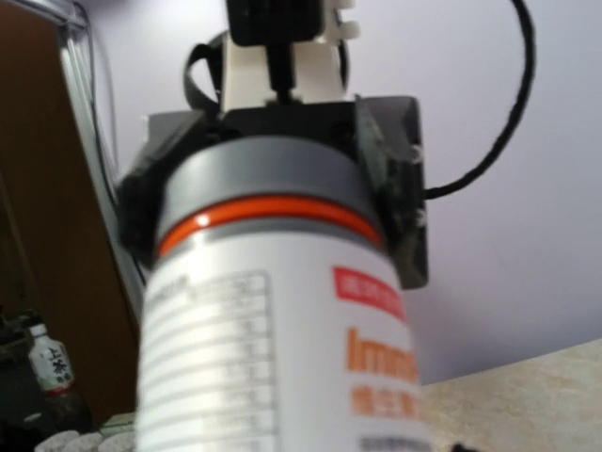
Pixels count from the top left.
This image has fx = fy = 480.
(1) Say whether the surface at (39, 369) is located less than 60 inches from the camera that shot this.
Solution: yes
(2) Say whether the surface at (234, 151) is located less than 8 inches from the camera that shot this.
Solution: yes
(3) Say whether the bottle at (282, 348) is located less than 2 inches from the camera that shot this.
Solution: no
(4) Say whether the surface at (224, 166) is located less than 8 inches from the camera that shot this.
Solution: yes
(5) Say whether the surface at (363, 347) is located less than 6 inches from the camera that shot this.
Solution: yes
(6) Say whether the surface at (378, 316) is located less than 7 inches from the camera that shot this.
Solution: yes
